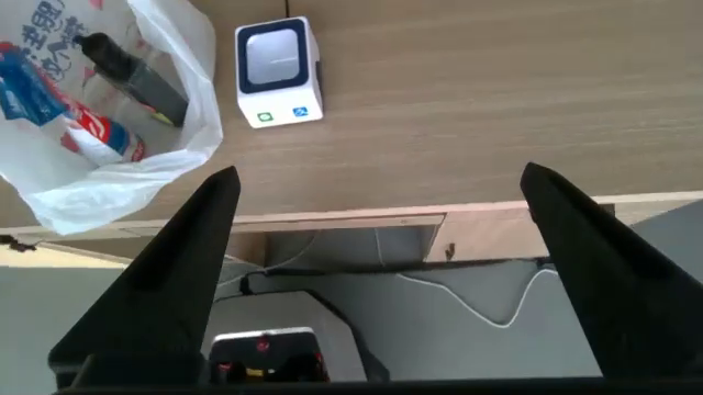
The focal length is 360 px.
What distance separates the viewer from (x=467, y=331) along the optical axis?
102.7 cm

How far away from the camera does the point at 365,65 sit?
0.49m

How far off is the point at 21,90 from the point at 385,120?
37.8 cm

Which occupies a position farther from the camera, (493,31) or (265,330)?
(265,330)

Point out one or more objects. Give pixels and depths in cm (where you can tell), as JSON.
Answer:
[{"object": "bag", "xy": [100, 108]}, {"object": "scanner", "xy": [278, 71], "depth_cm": 42.6}]

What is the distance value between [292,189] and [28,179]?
26.5 cm

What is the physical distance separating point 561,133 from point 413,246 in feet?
2.40

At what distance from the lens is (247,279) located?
1139mm

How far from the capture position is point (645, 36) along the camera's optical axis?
448mm

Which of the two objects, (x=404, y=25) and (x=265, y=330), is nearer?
(x=404, y=25)

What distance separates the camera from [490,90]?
0.45m

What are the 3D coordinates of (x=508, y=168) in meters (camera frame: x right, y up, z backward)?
(0.183, 0.030, -0.415)

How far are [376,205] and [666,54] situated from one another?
40.3 centimetres

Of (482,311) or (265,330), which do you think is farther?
(482,311)

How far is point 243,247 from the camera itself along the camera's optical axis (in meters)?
1.02

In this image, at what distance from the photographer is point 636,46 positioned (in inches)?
17.53

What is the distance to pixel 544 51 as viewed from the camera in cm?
45.9

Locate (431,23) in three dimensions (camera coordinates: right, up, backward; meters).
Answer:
(0.112, 0.236, -0.496)
